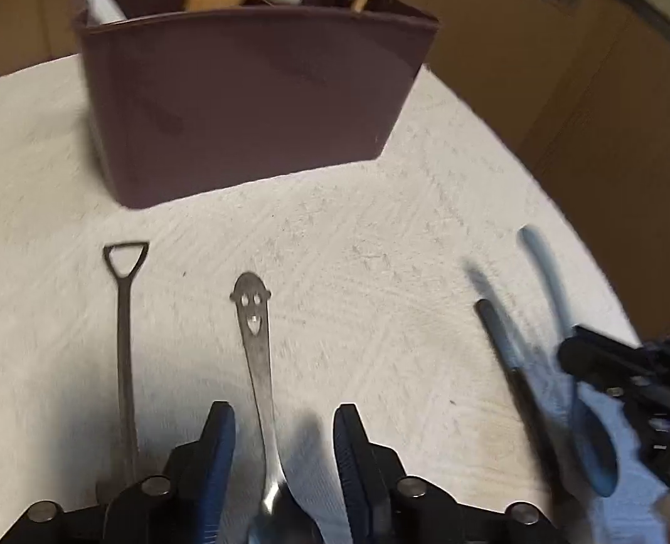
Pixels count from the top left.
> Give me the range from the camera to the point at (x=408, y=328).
18.4 cm.
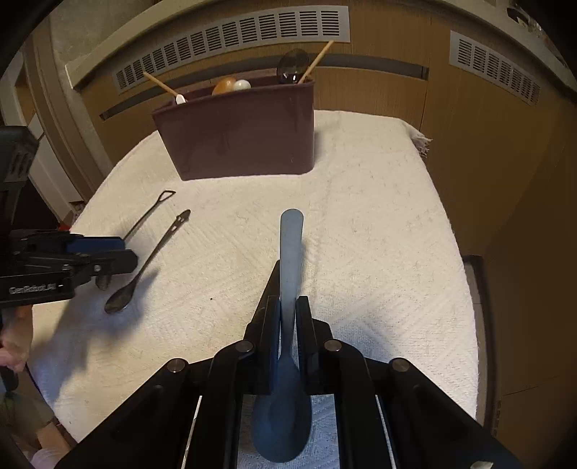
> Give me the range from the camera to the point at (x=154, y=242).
20.1 cm.
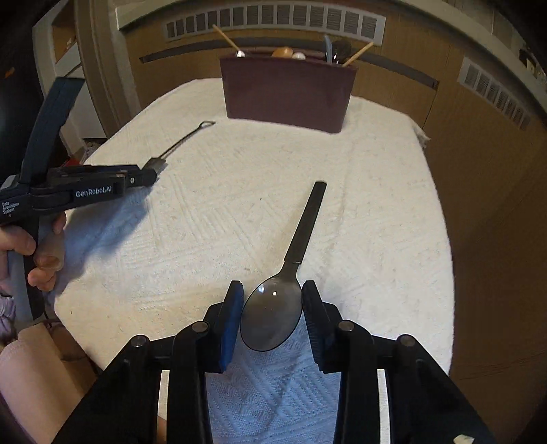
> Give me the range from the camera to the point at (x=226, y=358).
6.9 cm.
